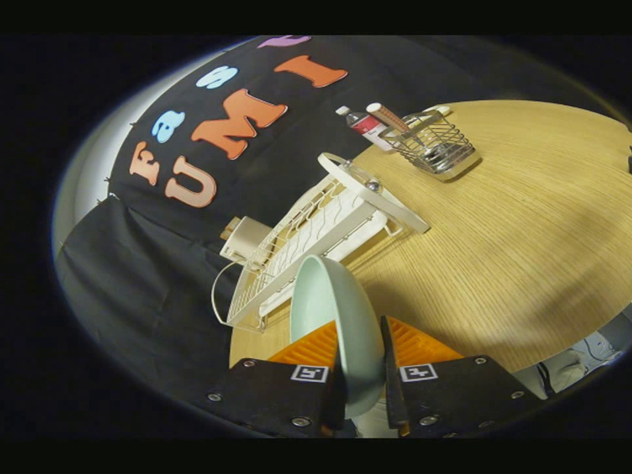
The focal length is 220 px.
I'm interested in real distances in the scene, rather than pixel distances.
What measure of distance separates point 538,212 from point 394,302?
0.552 feet

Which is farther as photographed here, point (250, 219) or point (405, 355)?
point (250, 219)

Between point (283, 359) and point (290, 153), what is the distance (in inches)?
30.39

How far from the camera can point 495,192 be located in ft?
0.51

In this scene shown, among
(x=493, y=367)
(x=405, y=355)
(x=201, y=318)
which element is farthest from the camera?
(x=201, y=318)

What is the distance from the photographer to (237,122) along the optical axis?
657mm

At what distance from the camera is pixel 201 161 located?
76.5 centimetres

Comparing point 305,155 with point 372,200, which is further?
point 305,155

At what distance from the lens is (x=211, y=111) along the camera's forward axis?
62.2cm

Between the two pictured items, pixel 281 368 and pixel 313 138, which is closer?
pixel 281 368

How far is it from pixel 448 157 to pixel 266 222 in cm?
82.7

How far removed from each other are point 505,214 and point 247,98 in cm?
83.5

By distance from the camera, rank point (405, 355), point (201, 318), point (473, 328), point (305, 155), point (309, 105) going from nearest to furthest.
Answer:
point (405, 355) < point (473, 328) < point (309, 105) < point (305, 155) < point (201, 318)

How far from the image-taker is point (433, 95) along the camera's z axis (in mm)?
518

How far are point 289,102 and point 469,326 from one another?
810mm

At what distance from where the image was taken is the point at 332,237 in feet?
0.75

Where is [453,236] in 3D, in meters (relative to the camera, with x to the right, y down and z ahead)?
(0.130, -0.002, 0.176)

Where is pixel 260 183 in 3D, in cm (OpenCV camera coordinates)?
(-22.9, -24.3, 82.3)

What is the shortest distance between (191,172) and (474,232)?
1.00m

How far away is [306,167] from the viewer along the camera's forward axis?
2.520 ft

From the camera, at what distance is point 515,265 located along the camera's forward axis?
105 mm

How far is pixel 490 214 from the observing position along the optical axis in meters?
0.15

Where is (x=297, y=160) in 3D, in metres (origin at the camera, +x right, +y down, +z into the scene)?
(-0.079, -0.322, 0.751)
